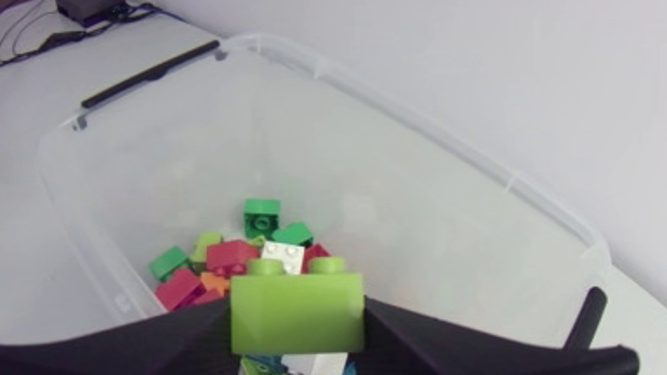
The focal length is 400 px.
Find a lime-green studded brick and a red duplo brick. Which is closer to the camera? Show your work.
Lime-green studded brick: pixel (296, 313), depth ~ 8.6 cm
Red duplo brick: pixel (181, 289), depth ~ 26.0 cm
Comparison: 8.6 < 26.0
Closer: lime-green studded brick
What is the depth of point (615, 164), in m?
0.32
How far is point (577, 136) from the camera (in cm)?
33.8
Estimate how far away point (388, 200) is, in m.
0.26
